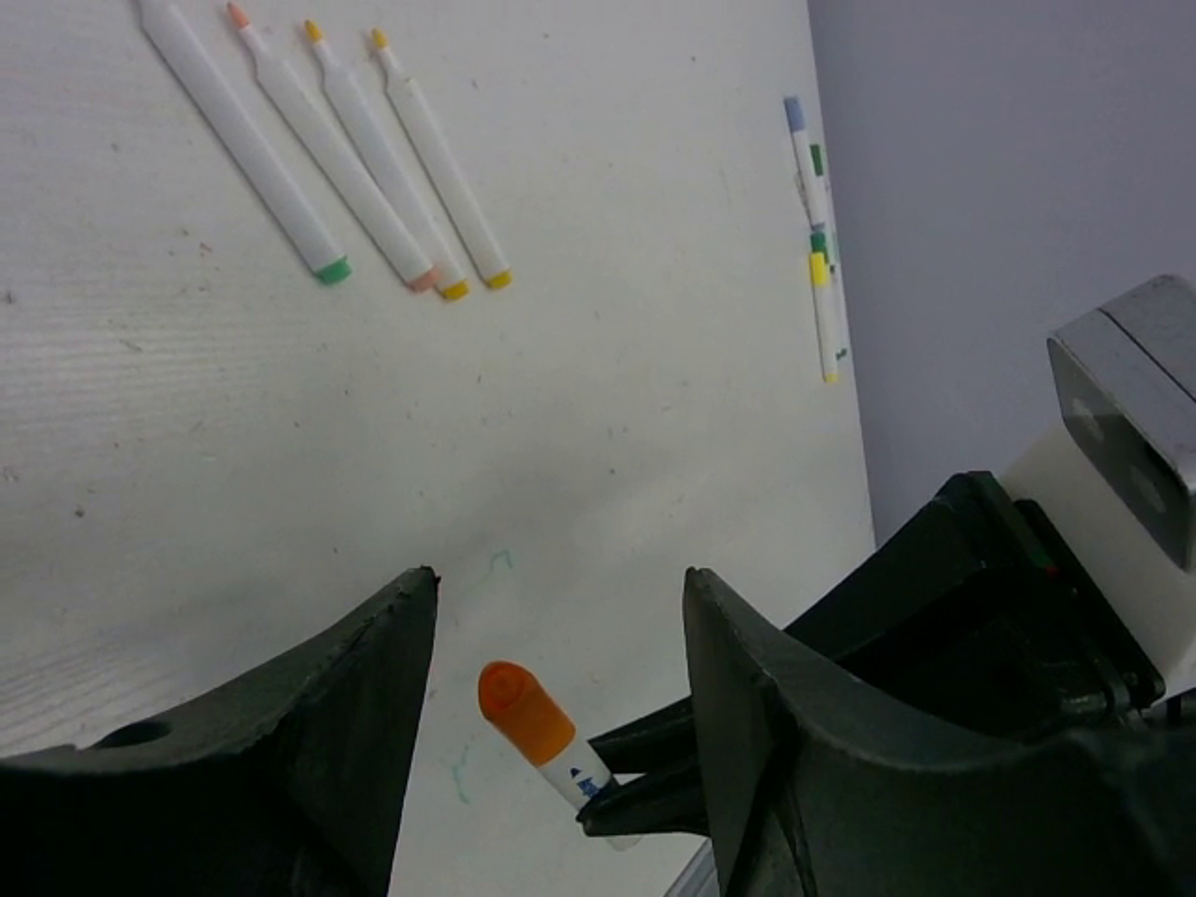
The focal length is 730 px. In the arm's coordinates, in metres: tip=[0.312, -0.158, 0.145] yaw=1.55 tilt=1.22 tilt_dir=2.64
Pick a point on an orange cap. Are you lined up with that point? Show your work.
Orange cap: at (512, 699)
Where the gripper would land if it went straight down: (238, 566)
Gap right in the picture ≈ -0.005 m (as if seen from straight overhead; perspective puts the point's pixel right of the landing spot)
Gap up in the picture ≈ -0.025 m
Picture right, in the arm's axes = (cos(yaw), sin(yaw)) = (cos(1.55), sin(1.55)) = (0.021, 1.000)
Picture up, in the arm's axes = (-sin(yaw), cos(yaw)) = (-1.000, 0.021)
Move = gap right · picture right + gap up · picture up = -0.005 · (0.021, 1.000) + (-0.025) · (-1.000, 0.021) = (0.025, -0.006) m
New position = tip + move = (0.312, -0.158) + (0.025, -0.006) = (0.337, -0.164) m
Length of the move = √(0.025² + (-0.006)²) = 0.026 m
Lined up (within 0.02 m)? 0.026 ≥ 0.02, so no
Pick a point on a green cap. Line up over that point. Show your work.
Green cap: at (333, 271)
Where the gripper would land if it went straight down: (238, 566)
Gap right in the picture ≈ 0.023 m
Gap up in the picture ≈ 0.103 m
Picture right, in the arm's axes = (cos(yaw), sin(yaw)) = (cos(1.55), sin(1.55)) = (0.021, 1.000)
Picture up, in the arm's axes = (-sin(yaw), cos(yaw)) = (-1.000, 0.021)
Move = gap right · picture right + gap up · picture up = 0.023 · (0.021, 1.000) + 0.103 · (-1.000, 0.021) = (-0.103, 0.025) m
New position = tip + move = (0.312, -0.158) + (-0.103, 0.025) = (0.209, -0.133) m
Length of the move = √((-0.103)² + 0.025²) = 0.106 m
Lined up before moving (within 0.02 m)? 0.106 ≥ 0.02, so no
